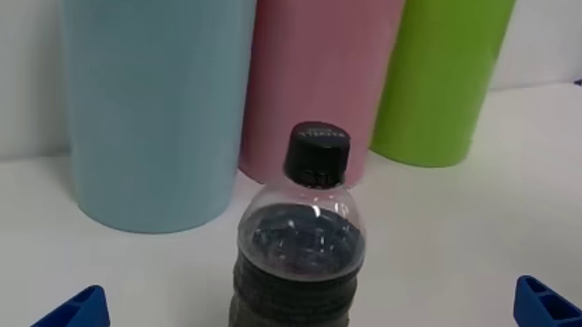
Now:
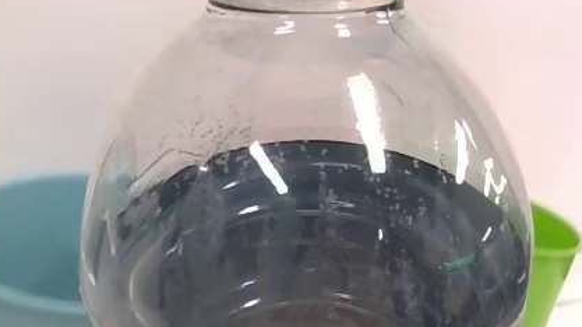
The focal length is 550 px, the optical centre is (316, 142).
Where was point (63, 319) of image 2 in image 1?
out of view
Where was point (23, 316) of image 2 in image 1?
out of view
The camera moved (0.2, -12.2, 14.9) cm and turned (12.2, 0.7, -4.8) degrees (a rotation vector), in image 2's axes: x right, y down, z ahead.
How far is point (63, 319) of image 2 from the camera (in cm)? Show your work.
Match in image 1: out of view, so can't triangulate
Depth ~ 25.1 cm
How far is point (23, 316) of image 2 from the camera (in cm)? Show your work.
Match in image 1: out of view, so can't triangulate
Depth ~ 25.1 cm
